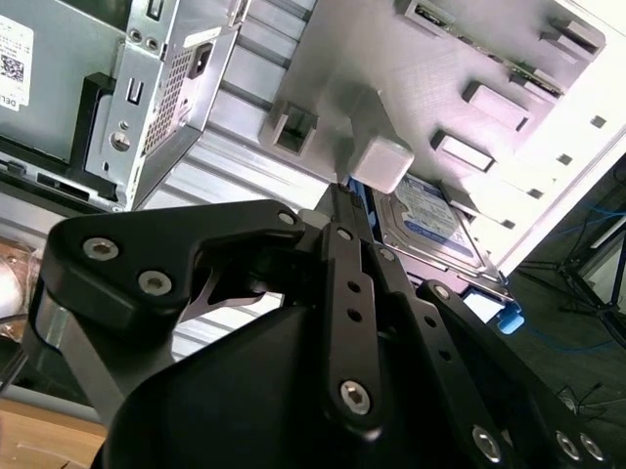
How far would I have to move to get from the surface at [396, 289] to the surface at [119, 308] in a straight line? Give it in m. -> 0.071 m
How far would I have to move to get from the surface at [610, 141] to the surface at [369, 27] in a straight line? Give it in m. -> 0.245 m
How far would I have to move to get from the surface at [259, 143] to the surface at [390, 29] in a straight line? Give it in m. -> 0.146 m
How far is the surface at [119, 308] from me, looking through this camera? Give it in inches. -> 2.7 in
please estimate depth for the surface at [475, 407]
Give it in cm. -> 7.3 cm
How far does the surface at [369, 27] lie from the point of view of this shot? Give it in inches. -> 11.8 in
